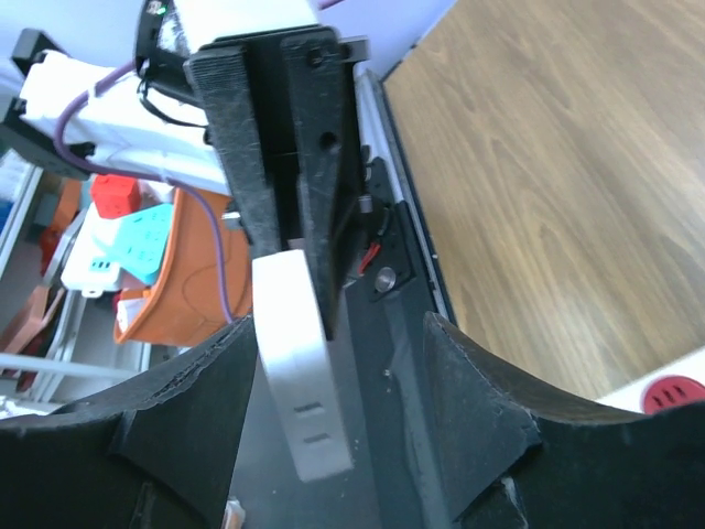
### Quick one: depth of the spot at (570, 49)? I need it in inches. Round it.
16

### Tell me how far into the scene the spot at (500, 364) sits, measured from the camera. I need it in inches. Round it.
4

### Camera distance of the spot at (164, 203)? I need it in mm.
769

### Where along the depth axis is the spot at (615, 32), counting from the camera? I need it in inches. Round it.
15

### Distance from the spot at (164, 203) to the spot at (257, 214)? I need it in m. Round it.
0.66

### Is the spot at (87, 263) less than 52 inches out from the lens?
Yes

